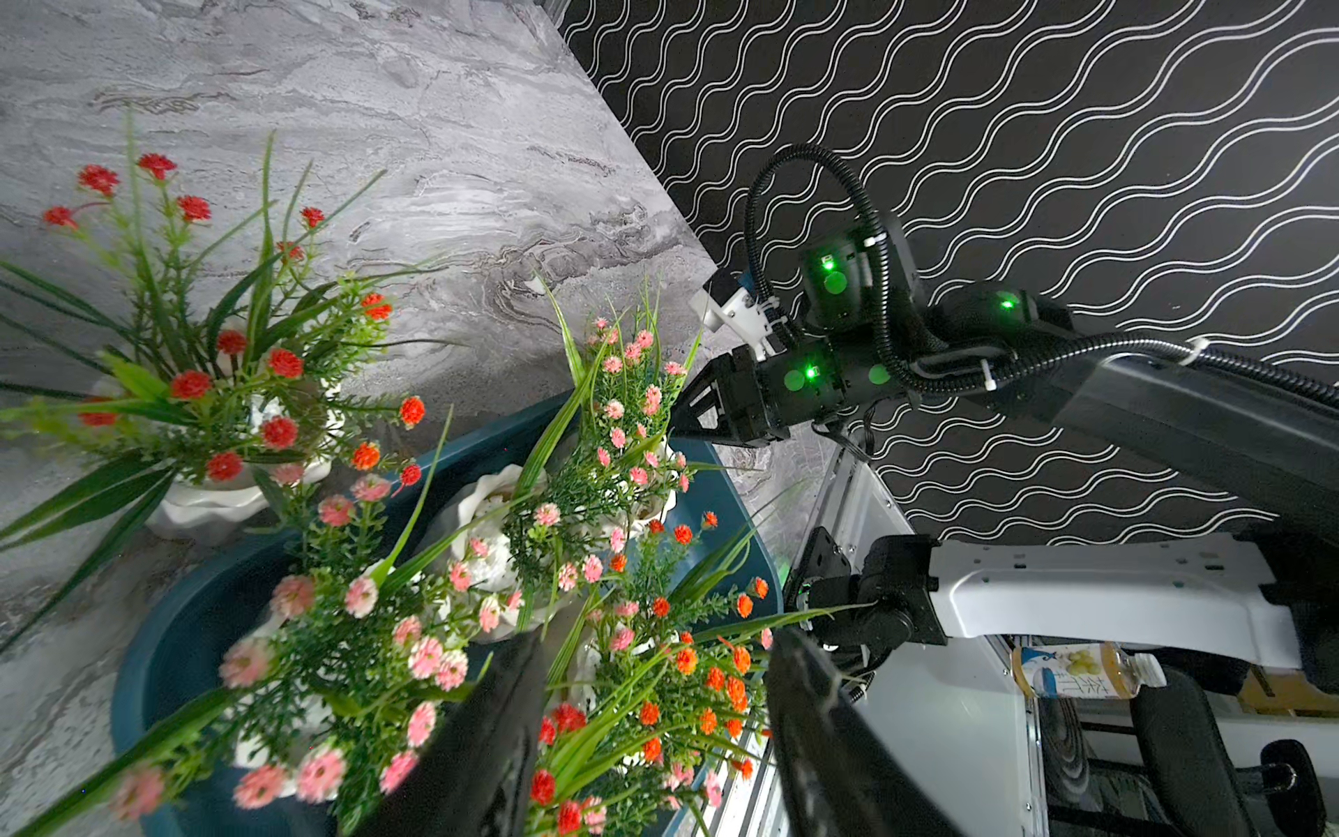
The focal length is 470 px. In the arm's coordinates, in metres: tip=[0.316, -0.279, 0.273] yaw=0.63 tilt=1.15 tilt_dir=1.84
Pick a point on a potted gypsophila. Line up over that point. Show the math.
Potted gypsophila: pixel (211, 396)
Where the gripper would land: (383, 691)
Gap right in the image: about -0.102 m
Gap up in the image: about 0.076 m
Image right, in the arm's axes = (cos(yaw), sin(yaw)) = (cos(0.63), sin(0.63)) = (0.808, 0.589)
Image up, in the arm's axes = (-sin(yaw), cos(yaw)) = (-0.589, 0.808)
Move = gap right * image right + gap up * image up = -0.102 * (0.808, 0.589) + 0.076 * (-0.589, 0.808) = (-0.127, 0.001) m
Goal = tip + move = (0.316, -0.279) + (-0.127, 0.001) = (0.189, -0.278) m
Distance to move = sqrt((-0.127)^2 + 0.001^2) = 0.127 m
Already lined up (within 0.02 m)? 0.127 >= 0.02, so no
